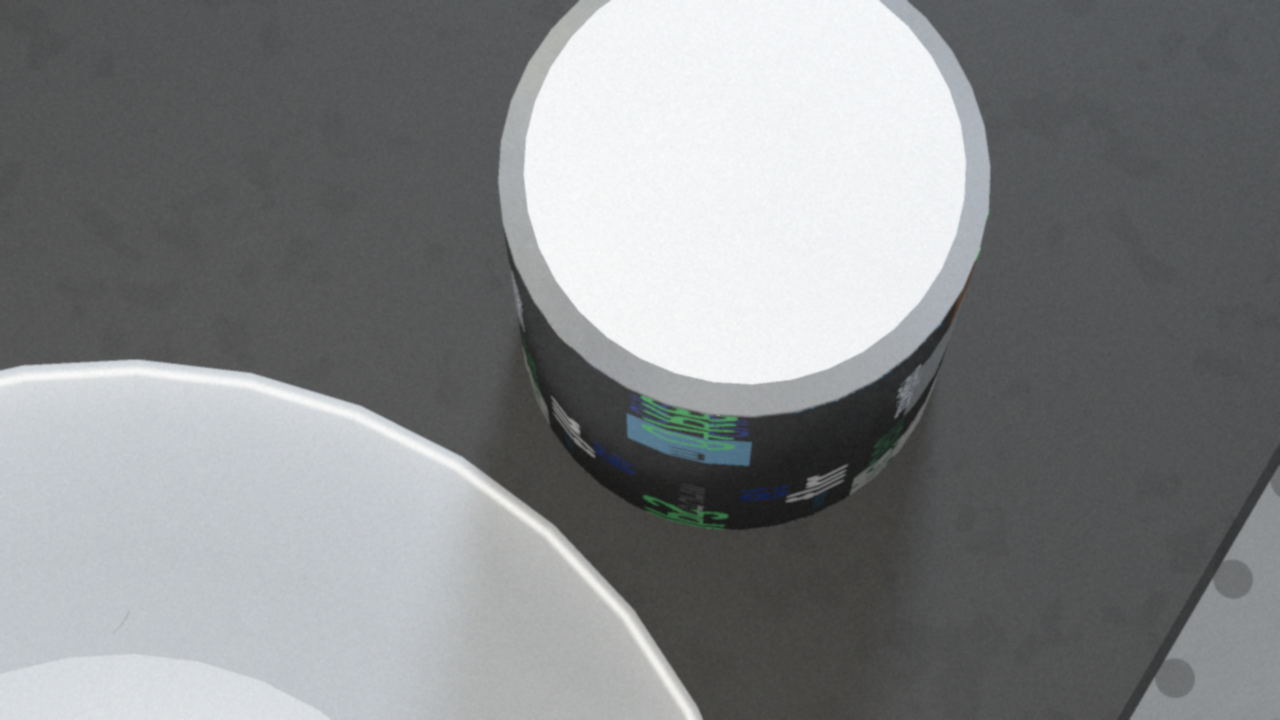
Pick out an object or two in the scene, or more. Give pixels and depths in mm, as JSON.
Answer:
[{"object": "can", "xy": [740, 244], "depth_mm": 574}]

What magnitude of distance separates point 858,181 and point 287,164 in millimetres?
150

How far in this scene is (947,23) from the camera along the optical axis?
695mm

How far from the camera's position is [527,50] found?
695mm

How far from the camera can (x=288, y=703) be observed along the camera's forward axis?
66.6cm

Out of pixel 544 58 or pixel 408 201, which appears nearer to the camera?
pixel 544 58

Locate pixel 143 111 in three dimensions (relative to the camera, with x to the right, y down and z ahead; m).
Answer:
(-0.089, -0.045, 0.693)

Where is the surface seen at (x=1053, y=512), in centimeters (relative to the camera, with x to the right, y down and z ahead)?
(7.3, 2.7, 67.6)

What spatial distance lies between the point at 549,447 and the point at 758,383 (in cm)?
11.6

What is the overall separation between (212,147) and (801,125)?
15.2cm

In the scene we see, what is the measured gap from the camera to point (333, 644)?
26.15 inches

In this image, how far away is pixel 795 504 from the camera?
65.5cm

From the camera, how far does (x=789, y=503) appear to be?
2.138 ft

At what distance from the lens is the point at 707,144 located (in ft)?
1.89

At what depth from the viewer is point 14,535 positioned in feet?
2.18

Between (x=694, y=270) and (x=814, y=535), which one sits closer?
(x=694, y=270)

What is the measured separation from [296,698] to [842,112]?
158 mm

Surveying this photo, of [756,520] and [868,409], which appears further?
[756,520]
